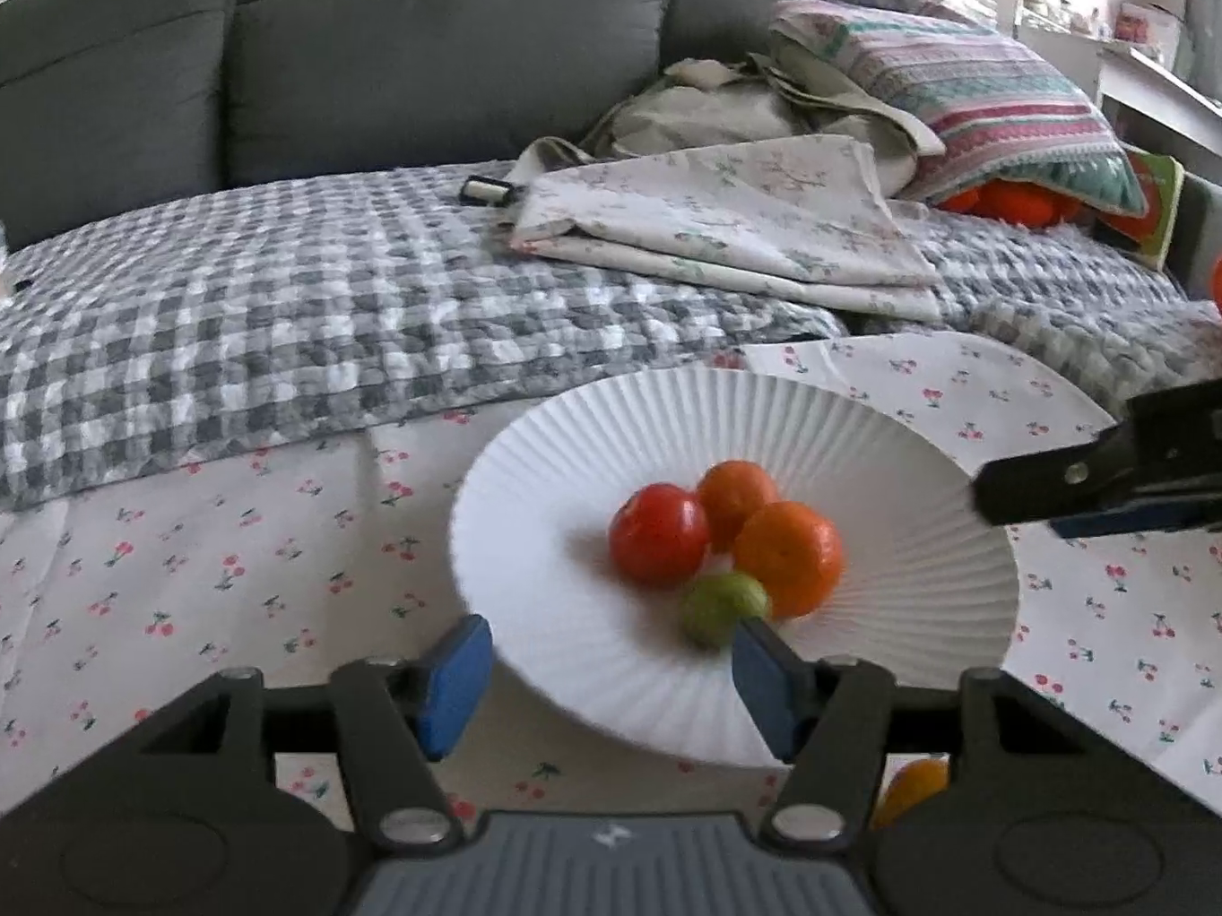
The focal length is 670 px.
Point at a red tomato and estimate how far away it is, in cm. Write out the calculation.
Pixel: (662, 527)
Endpoints: (658, 483), (658, 586)
Span in the image = 586 - 483 = 103 px
True span: about 3.8 cm
Distance from the camera = focal length * true span / span in the image = 670 * 3.8 / 103 = 24.7 cm
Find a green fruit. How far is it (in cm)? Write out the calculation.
Pixel: (716, 600)
Endpoints: (684, 632), (756, 580)
Span in the image = sqrt((756 - 684)^2 + (632 - 580)^2) = 89 px
True span: about 3.0 cm
Distance from the camera = focal length * true span / span in the image = 670 * 3.0 / 89 = 22.6 cm
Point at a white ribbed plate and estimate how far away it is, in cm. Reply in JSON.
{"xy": [925, 600], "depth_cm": 22.6}
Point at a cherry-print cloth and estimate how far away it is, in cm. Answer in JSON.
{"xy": [48, 624], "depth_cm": 21.9}
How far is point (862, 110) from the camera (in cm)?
52.3
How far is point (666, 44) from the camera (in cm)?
75.8
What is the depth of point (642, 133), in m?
0.600
